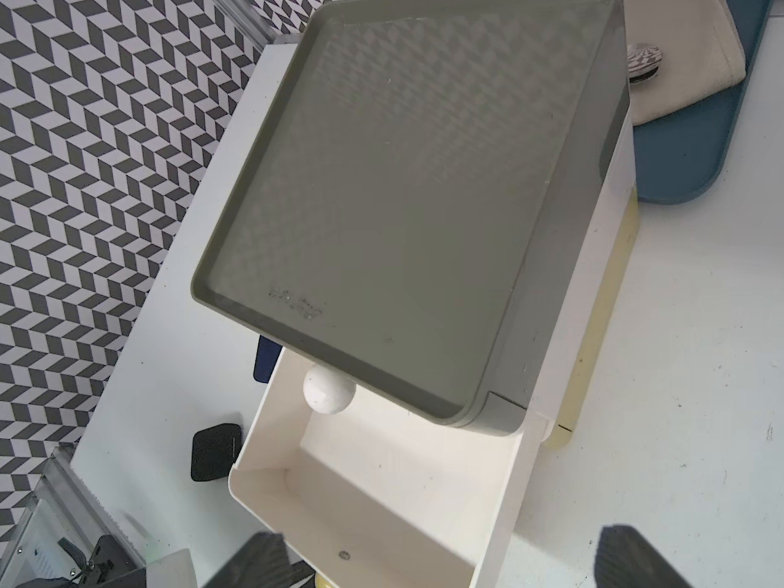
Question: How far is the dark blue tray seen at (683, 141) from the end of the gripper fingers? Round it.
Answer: 39 centimeters

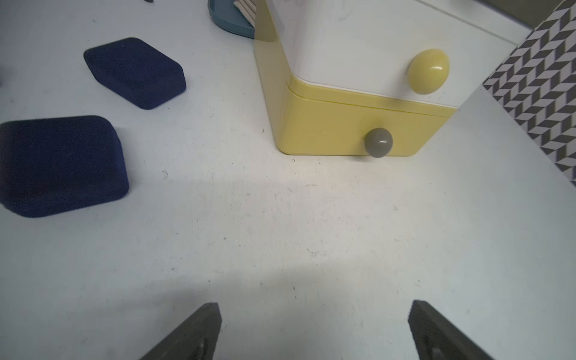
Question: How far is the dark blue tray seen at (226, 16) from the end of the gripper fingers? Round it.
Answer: 38 centimeters

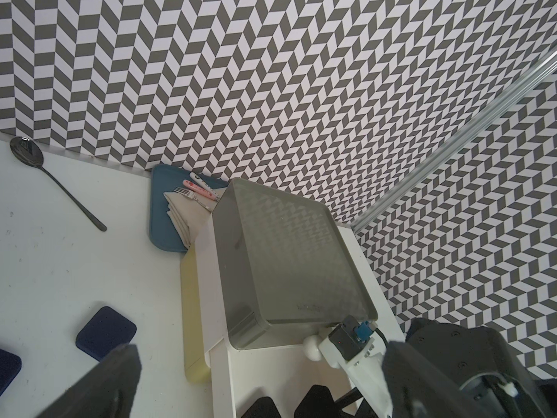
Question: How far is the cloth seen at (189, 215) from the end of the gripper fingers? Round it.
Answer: 45 centimeters

